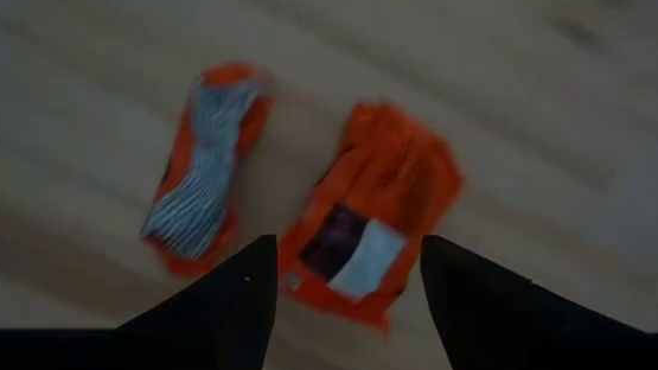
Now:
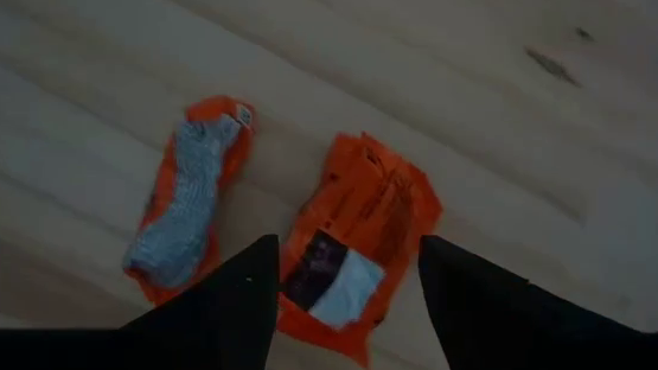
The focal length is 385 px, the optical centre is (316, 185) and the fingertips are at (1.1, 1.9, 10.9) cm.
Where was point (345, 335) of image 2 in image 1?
[364, 306]
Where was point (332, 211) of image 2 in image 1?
[350, 182]
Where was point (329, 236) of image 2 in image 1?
[347, 208]
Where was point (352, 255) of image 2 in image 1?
[371, 226]
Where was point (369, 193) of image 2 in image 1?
[387, 164]
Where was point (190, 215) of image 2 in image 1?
[207, 184]
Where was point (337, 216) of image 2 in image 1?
[355, 187]
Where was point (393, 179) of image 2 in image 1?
[411, 149]
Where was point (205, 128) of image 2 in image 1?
[221, 96]
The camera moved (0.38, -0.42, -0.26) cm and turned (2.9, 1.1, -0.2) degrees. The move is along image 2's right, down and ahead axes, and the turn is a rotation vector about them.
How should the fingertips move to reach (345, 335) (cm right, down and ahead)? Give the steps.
In image 1: (364, 306)
Lens distortion: small
With the camera's turn undone = (364, 306) rotated by (-2.9, -1.1, 0.2) degrees = (357, 328)
Parallax in x = 357 - 345 = 12 px
Pixels from centre = 357 - 316 = 41 px
Depth = (focal length * move right - pixels from centre * move ahead) / parallax = (385 * 0.38 - 41 * (-0.26)) / 12 = (146.3 - (-10.66)) / 12 = 156.96 / 12 = 13.1 cm
Right of the camera = (x - centre x) * depth / focal length = (345 - 316) * 13.1 / 385 = 1.0 cm
Down from the camera = (y - centre y) * depth / focal length = (335 - 185) * 13.1 / 385 = 5.1 cm
From the fingertips = (right, down, depth) - fingertips = (1.0, 5.1, 13.1) - (1.1, 1.9, 10.9) = (-0.1, 3.2, 2.2) cm
Between the fingers? no
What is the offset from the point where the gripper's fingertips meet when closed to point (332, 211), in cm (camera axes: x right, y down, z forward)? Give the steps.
In image 1: (350, 182)
Lens distortion: small
With the camera's turn undone = (350, 182) rotated by (-2.9, -1.1, 0.2) degrees = (343, 202)
Parallax in x = 343 - 332 = 11 px
Pixels from centre = 343 - 316 = 27 px
Depth = (focal length * move right - pixels from centre * move ahead) / parallax = (385 * 0.38 - 27 * (-0.26)) / 11 = (146.3 - (-7.02)) / 11 = 153.32 / 11 = 13.9 cm
Right of the camera = (x - centre x) * depth / focal length = (332 - 316) * 13.9 / 385 = 0.6 cm
Down from the camera = (y - centre y) * depth / focal length = (211 - 185) * 13.9 / 385 = 0.9 cm
From the fingertips = (right, down, depth) - fingertips = (0.6, 0.9, 13.9) - (1.1, 1.9, 10.9) = (-0.5, -1.0, 3.0) cm
Between the fingers? no
